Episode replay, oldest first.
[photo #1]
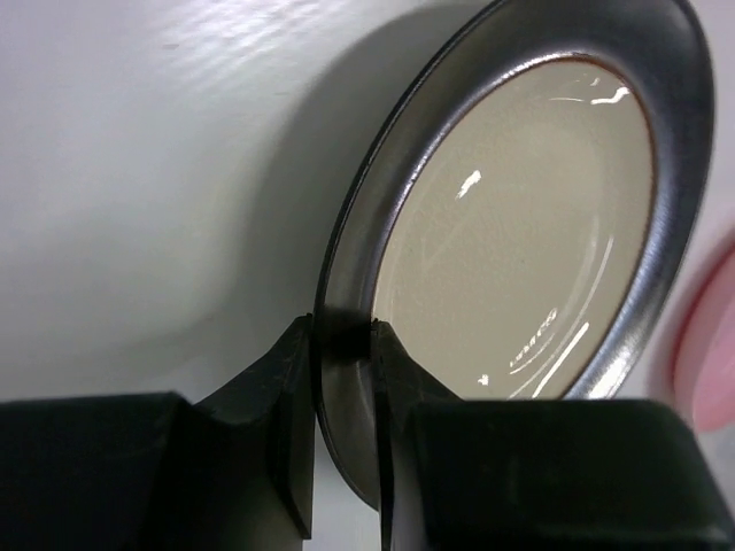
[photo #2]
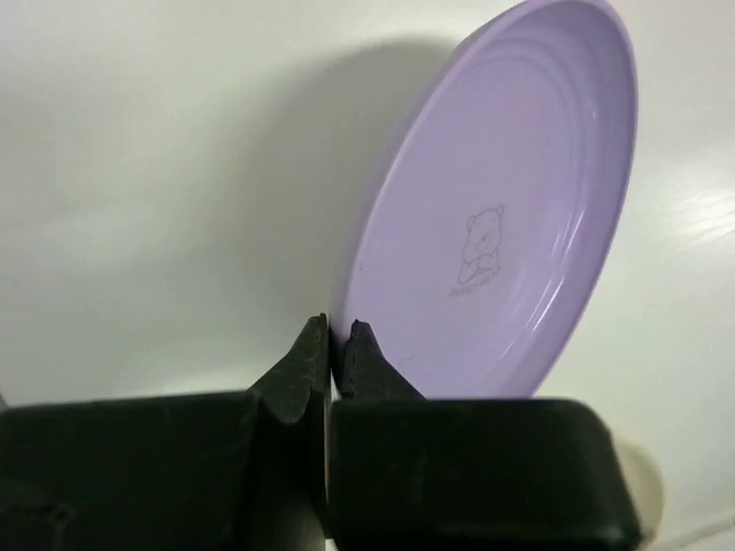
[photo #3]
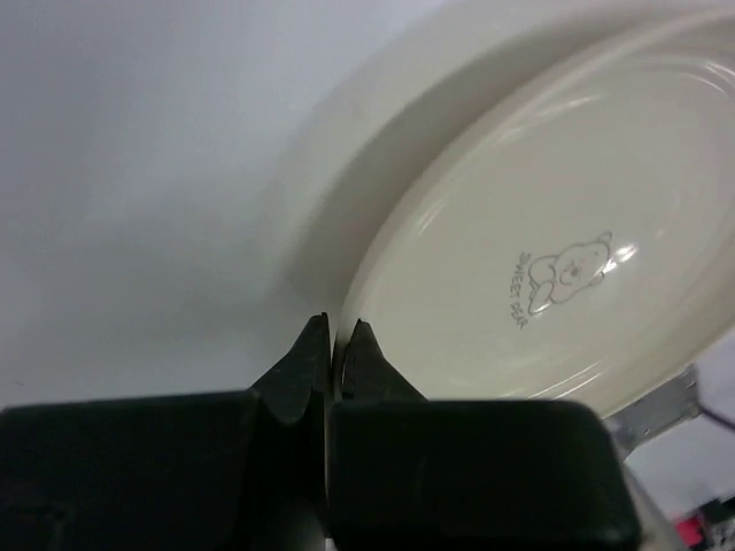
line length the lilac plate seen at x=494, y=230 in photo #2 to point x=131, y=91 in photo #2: 17.5 cm
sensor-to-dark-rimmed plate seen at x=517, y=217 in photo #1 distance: 18.7 cm
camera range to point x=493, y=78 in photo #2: 16.0 cm
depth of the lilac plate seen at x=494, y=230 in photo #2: 20.0 cm
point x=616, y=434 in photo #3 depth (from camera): 27.9 cm
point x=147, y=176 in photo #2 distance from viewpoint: 21.4 cm
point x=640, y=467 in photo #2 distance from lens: 35.5 cm
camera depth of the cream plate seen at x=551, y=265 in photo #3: 16.6 cm
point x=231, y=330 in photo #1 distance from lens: 14.8 cm
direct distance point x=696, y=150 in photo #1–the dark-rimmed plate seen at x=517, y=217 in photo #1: 10.3 cm
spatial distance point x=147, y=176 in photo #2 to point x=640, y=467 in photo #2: 40.5 cm
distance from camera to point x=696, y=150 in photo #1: 21.1 cm
